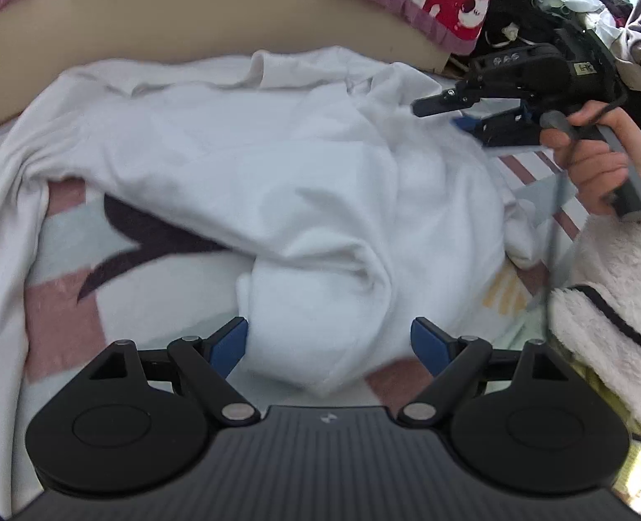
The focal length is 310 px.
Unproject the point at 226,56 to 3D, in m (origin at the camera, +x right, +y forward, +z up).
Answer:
(-0.143, 0.374, 0.304)

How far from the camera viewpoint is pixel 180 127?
0.250m

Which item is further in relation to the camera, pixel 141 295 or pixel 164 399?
pixel 141 295

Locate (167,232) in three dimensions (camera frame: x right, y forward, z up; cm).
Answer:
(-11.0, 20.3, 1.9)

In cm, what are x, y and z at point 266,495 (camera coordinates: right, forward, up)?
(-0.9, 4.0, -3.9)

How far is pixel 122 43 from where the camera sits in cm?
26.4

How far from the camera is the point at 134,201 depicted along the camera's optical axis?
200 mm

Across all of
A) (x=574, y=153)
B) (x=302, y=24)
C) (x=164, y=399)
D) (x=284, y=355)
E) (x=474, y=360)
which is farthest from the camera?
(x=302, y=24)

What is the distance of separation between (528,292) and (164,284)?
32.1 cm

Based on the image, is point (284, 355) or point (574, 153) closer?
point (284, 355)

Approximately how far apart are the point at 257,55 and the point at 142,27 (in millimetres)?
170

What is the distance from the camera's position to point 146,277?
180 millimetres

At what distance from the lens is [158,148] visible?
22.5 centimetres

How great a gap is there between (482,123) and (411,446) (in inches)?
11.00

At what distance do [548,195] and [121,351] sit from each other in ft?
1.882

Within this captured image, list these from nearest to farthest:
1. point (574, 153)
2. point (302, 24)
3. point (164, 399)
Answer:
point (164, 399), point (574, 153), point (302, 24)

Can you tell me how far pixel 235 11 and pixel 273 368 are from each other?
44.6 centimetres

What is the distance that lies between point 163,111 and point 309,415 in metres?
0.321

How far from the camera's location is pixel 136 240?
19.3 cm

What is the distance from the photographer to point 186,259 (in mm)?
195

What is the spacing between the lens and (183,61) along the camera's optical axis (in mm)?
345

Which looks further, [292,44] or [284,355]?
[292,44]

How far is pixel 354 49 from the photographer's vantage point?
478 millimetres
